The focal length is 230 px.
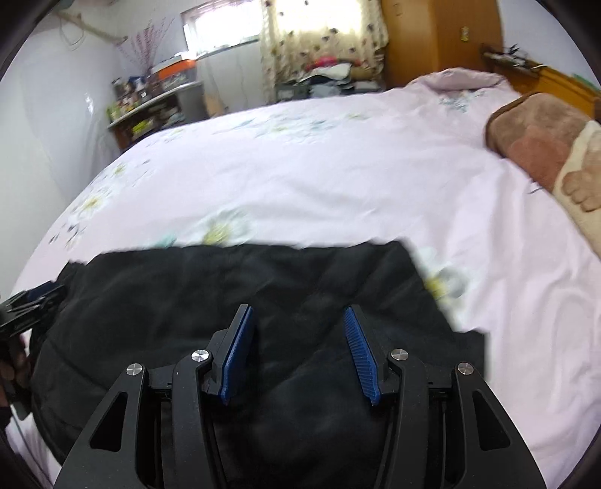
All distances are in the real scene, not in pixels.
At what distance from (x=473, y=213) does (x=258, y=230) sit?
0.984ft

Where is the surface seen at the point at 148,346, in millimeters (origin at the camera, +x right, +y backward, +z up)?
(-88, -106, -55)

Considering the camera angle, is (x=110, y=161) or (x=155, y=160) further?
(x=110, y=161)

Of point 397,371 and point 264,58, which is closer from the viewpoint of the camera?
point 397,371

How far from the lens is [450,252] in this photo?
224 millimetres

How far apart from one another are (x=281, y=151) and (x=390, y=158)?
0.229m

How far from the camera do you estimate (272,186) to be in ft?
1.198

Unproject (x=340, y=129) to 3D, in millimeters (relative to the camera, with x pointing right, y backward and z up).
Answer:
(103, -513, 306)

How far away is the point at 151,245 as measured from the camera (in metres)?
0.321

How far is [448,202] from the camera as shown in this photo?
27.9 centimetres

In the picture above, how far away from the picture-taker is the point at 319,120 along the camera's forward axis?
0.593 m

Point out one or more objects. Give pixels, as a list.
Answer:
- brown blanket [533, 139]

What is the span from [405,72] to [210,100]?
4.800 ft

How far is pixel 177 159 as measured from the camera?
0.550 metres

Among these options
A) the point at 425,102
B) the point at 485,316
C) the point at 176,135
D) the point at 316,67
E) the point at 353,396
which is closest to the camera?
the point at 353,396

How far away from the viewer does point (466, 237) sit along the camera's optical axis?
0.230 metres

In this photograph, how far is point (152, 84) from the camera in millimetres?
1188

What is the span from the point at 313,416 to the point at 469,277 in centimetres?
21.0
